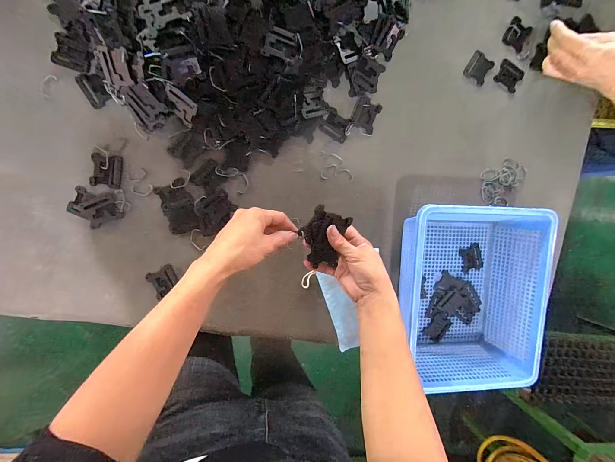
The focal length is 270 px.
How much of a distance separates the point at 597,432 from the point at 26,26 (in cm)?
251.7

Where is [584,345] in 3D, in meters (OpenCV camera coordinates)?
(1.360, 0.562, 1.335)

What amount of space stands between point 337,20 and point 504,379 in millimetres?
661

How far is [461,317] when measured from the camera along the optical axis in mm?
548

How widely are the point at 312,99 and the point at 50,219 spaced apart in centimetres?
45.9

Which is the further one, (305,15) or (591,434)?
(591,434)

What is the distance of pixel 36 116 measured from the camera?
0.41m

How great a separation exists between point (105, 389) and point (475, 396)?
1.59 m

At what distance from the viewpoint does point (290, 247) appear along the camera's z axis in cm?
50.7

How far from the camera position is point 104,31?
14.78 inches

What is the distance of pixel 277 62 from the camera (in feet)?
1.34

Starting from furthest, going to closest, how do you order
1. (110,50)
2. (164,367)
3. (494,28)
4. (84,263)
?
1. (494,28)
2. (84,263)
3. (110,50)
4. (164,367)

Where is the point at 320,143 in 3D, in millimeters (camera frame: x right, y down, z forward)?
(23, -151, 469)

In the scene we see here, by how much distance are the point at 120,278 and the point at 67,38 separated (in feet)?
1.22

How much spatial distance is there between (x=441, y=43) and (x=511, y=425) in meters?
1.45

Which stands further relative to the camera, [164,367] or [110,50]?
[110,50]

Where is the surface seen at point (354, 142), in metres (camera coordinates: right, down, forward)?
(0.083, -0.157, 0.480)

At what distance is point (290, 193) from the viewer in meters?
0.48

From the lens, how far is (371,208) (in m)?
0.50

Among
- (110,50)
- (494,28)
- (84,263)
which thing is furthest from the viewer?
(494,28)

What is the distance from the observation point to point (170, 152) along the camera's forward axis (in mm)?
438

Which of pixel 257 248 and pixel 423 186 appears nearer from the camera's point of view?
pixel 257 248

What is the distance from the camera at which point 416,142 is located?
0.51m
